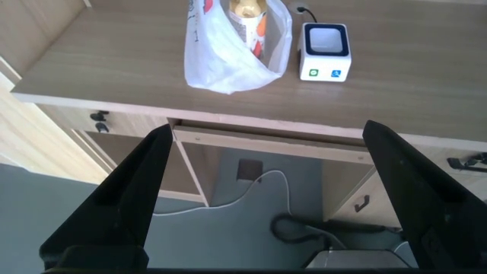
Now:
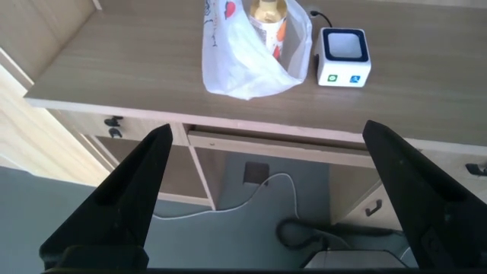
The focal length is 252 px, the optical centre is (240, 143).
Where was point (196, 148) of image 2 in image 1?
[183, 143]
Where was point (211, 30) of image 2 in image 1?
[193, 25]
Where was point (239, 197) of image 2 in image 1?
[232, 194]
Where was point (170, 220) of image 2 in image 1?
[163, 216]
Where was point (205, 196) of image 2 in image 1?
[197, 192]
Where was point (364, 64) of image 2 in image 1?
[345, 58]
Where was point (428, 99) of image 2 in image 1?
[410, 93]
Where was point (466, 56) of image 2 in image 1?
[449, 52]
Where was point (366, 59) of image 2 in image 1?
[346, 54]
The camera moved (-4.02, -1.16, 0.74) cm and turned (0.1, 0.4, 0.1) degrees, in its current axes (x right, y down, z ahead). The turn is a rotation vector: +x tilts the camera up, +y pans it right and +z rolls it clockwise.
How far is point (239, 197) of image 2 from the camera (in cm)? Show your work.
Same point in image 1: (232, 194)
Lens distortion: small
With the camera's turn undone = (232, 194) rotated by (-0.1, -0.4, -0.1) degrees = (230, 194)
Parallax in x = 230 - 239 = -9 px, too small to triangulate
Estimated depth ≈ 114.2 cm
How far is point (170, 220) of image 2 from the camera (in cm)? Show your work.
Same point in image 1: (163, 216)
Lens distortion: small
With the camera's turn undone = (163, 216) rotated by (-0.1, -0.4, -0.1) degrees = (161, 217)
Parallax in x = 161 - 170 = -9 px, too small to triangulate
Estimated depth ≈ 109.4 cm
